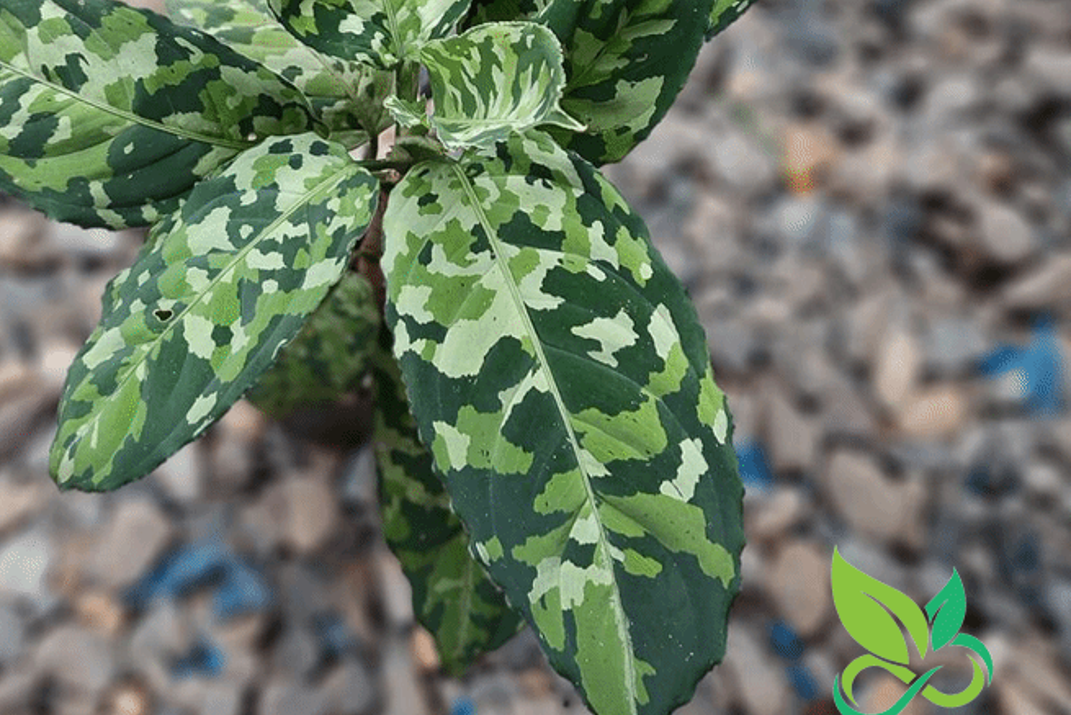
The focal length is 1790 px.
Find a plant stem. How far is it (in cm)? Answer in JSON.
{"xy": [373, 252], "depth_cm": 50.9}
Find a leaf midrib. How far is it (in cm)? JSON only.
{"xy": [573, 444], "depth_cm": 41.4}
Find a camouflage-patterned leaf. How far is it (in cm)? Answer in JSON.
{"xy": [569, 422], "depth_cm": 41.5}
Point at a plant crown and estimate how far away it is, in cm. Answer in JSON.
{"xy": [466, 80], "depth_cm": 42.7}
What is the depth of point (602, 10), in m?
0.413
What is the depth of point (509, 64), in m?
0.415
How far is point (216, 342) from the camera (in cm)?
41.7
